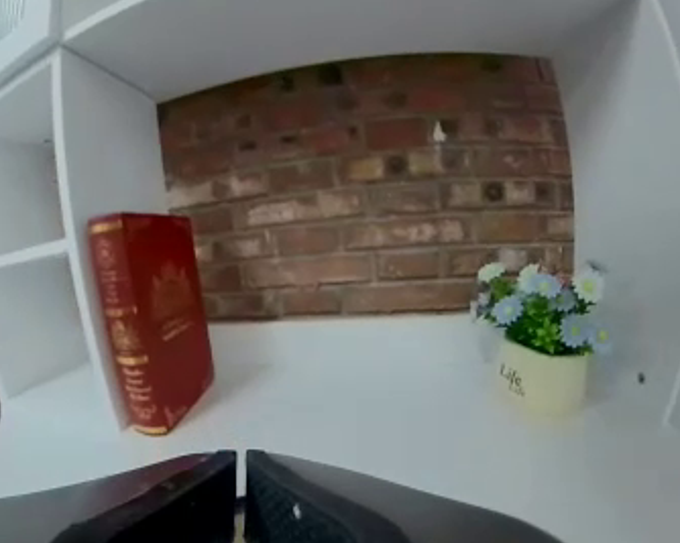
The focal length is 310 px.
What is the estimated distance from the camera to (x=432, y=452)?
0.949ft

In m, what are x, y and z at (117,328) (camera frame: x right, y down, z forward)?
(-0.235, 0.059, 0.265)

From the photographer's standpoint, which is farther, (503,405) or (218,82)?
(218,82)

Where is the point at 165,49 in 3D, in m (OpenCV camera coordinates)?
(-0.202, -0.302, 0.317)

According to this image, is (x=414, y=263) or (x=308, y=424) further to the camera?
(x=414, y=263)

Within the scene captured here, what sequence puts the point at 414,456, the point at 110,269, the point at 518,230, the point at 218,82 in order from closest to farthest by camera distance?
the point at 110,269
the point at 414,456
the point at 218,82
the point at 518,230

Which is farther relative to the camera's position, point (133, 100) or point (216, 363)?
point (216, 363)

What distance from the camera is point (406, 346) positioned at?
0.501 metres

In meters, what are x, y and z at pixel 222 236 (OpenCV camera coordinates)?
(-0.216, -0.069, 0.551)

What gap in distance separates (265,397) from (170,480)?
351 mm

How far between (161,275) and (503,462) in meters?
0.424

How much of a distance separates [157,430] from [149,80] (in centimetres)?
50.3

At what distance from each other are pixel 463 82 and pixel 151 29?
1.624 feet

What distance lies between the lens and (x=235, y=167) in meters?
0.534

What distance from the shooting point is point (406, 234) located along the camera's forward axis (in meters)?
0.555

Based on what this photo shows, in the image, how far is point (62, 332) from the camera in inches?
16.79

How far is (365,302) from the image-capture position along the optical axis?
56.9 cm

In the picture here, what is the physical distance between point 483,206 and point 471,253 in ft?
0.272

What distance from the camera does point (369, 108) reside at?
526 millimetres

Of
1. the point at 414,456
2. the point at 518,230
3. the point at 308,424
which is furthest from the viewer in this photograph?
the point at 518,230

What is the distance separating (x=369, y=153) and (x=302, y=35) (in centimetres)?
22.0

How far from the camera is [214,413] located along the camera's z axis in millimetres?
349

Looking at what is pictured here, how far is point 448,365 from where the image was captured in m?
0.491
